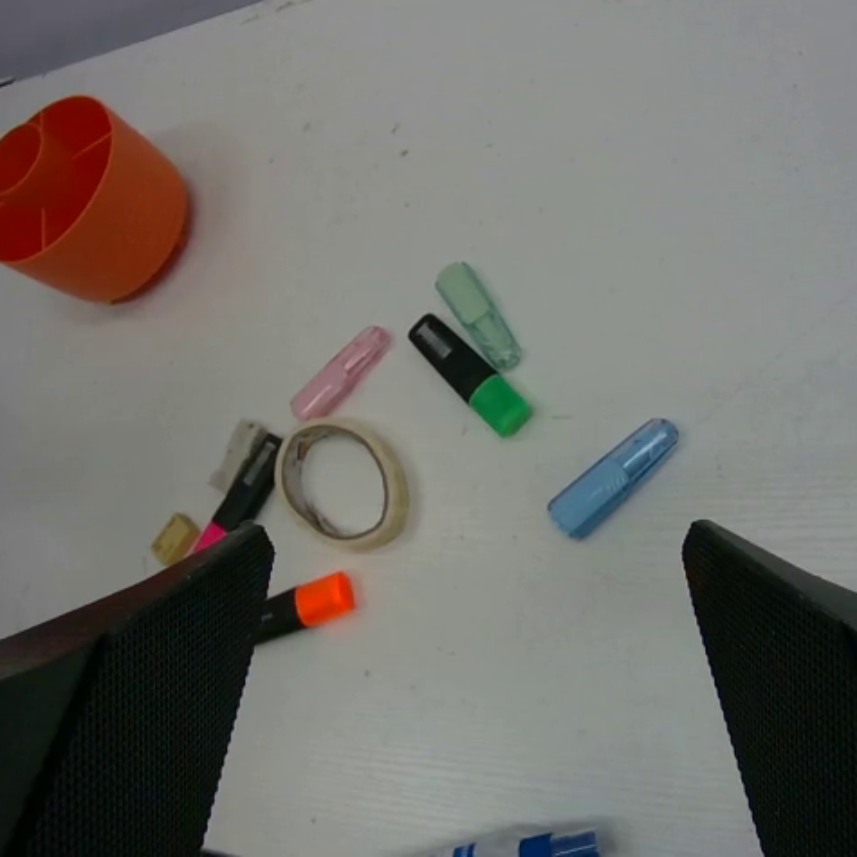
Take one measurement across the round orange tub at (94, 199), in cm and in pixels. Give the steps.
Physical span ≈ 14.0 cm
Edges: (27, 275), (138, 132)
Span in the image = √((138 - 27)² + (275 - 132)²) = 181 px
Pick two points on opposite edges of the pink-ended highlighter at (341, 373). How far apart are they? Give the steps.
Physical span ≈ 8.5 cm
Edges: (298, 417), (385, 330)
Span in the image = √((385 - 298)² + (417 - 330)²) = 123 px
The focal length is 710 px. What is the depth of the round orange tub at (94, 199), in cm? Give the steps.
Depth = focal length · physical span / span in the image = 710 · 14.0 / 181 = 54.9 cm
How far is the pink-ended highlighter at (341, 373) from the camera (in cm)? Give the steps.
Depth = focal length · physical span / span in the image = 710 · 8.5 / 123 = 49.1 cm
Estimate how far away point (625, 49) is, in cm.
48.7
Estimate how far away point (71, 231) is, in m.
0.52
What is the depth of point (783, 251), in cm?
40.5
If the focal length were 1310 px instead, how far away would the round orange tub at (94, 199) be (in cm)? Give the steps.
Depth = focal length · physical span / span in the image = 1310 · 14.0 / 181 = 101.3 cm
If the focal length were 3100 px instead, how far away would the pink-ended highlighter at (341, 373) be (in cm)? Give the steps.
Depth = focal length · physical span / span in the image = 3100 · 8.5 / 123 = 214.2 cm
